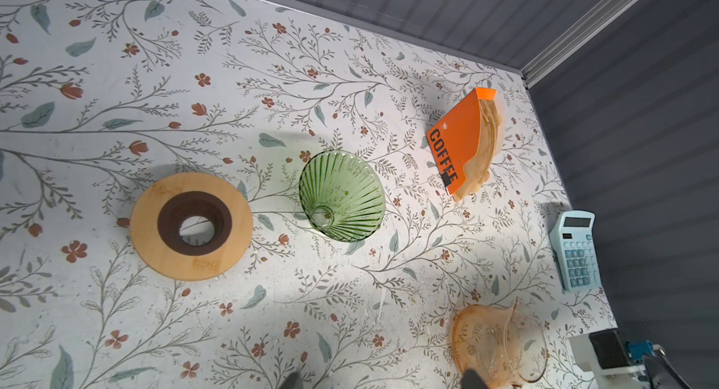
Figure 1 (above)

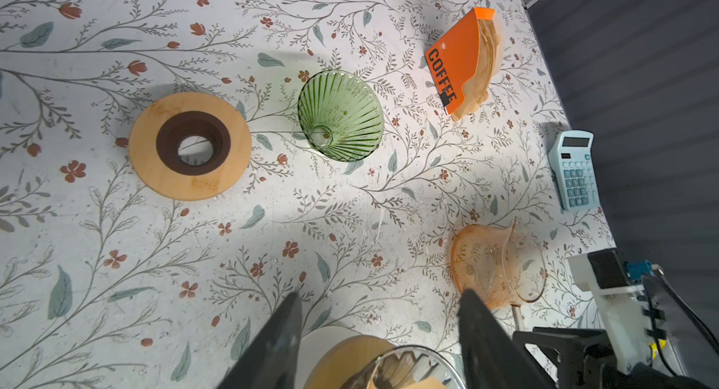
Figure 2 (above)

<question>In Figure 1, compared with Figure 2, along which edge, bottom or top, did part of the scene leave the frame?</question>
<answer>Bottom.</answer>
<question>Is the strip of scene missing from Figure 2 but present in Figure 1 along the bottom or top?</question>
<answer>Top.</answer>
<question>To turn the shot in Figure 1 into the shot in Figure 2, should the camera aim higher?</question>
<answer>No.</answer>
